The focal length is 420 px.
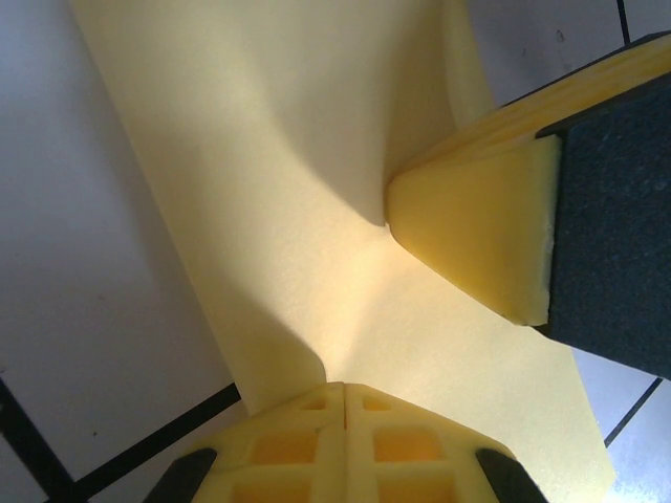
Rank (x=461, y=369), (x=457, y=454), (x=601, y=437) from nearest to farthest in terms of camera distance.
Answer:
(x=457, y=454) < (x=461, y=369) < (x=601, y=437)

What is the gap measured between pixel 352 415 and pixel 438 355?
0.043 m

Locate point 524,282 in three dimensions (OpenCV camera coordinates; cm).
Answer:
(3.3, 0.5, 7.1)

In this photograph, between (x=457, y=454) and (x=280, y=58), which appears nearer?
(x=457, y=454)

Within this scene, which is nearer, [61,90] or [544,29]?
[61,90]

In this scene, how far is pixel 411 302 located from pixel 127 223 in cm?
6.6

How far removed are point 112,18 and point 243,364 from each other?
6.7 cm

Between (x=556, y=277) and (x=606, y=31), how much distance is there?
0.385 feet

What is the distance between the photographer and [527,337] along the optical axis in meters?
0.128

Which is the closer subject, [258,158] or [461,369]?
[258,158]

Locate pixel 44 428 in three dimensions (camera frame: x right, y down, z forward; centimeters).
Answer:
(-4.8, 2.9, 6.8)

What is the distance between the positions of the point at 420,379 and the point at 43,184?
0.092m

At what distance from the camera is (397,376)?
104 millimetres

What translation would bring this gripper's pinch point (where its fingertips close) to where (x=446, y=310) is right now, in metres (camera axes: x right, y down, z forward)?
(0.029, -0.019, 0.017)

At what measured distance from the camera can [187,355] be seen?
79mm

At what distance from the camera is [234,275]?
0.082 m

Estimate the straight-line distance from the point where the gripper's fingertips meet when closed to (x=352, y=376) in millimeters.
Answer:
7

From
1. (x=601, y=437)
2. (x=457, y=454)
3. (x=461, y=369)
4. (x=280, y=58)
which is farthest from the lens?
(x=601, y=437)

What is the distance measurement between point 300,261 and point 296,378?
26 millimetres

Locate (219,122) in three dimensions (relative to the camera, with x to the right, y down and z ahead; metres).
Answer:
(-0.022, -0.025, 0.078)

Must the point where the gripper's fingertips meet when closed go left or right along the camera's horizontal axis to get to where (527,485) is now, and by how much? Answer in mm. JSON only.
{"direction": "right", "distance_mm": 25}

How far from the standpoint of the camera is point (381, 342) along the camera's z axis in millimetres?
100

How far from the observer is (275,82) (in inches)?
3.28

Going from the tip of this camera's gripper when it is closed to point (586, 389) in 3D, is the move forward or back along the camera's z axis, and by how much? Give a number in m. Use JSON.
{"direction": "forward", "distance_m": 0.051}

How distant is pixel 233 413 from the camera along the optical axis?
0.084m

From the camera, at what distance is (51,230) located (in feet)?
0.219

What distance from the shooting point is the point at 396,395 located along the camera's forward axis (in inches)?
4.12
